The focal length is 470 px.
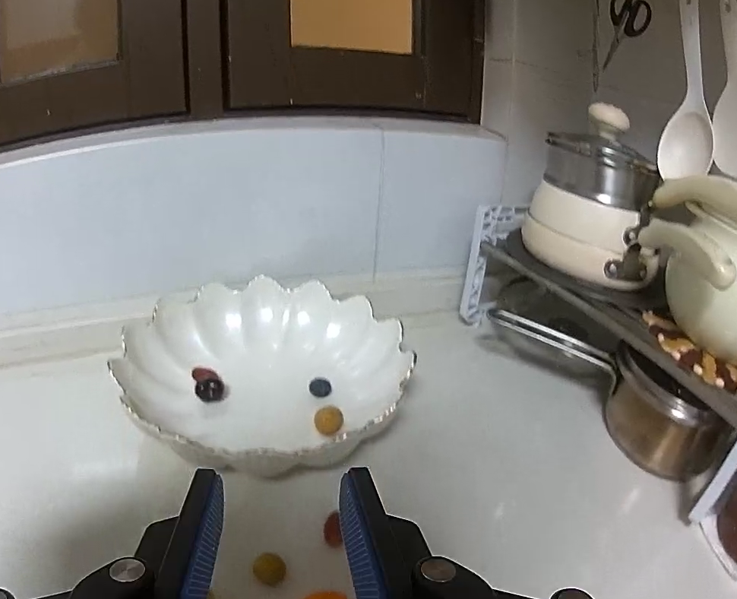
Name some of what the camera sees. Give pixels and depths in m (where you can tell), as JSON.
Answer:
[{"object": "white scalloped bowl", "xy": [267, 320], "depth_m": 0.537}, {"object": "small yellow fruit", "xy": [269, 568], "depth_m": 0.275}, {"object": "cream kettle", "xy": [731, 305]}, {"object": "red fruit", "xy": [333, 529]}]

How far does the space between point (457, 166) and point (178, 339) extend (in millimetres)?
409

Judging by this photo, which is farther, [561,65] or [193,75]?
[561,65]

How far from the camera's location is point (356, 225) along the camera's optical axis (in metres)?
0.583

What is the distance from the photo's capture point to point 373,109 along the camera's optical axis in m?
0.593

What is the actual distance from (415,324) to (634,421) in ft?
1.040

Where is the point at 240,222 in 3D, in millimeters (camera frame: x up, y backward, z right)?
(91, -525, -146)

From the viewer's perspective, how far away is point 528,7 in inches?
20.64

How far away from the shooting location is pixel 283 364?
1.663ft

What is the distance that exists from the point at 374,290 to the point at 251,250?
0.563 feet

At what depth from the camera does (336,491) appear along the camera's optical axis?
0.365 meters

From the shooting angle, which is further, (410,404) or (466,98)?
(466,98)

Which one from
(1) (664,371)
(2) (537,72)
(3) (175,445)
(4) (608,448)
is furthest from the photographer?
(2) (537,72)

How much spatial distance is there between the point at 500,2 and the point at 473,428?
555mm

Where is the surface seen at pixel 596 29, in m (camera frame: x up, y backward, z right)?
(0.346, -0.475, 0.305)

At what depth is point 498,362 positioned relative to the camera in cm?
57.0

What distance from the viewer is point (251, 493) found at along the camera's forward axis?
0.351 metres

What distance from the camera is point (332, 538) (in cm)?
31.5
